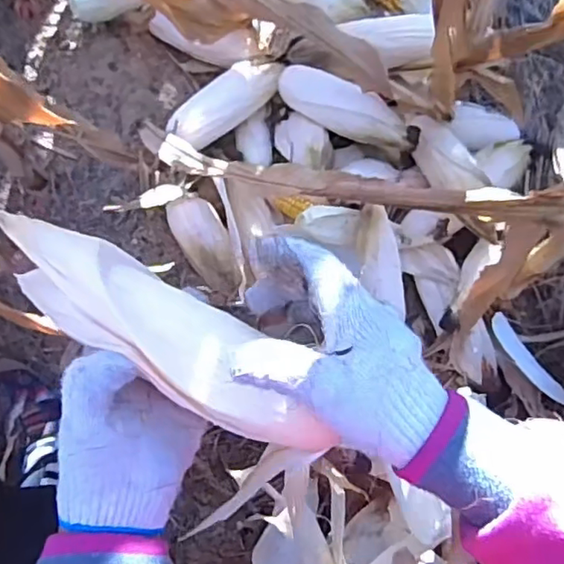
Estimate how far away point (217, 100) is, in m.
0.80
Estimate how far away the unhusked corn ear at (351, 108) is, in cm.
79.3
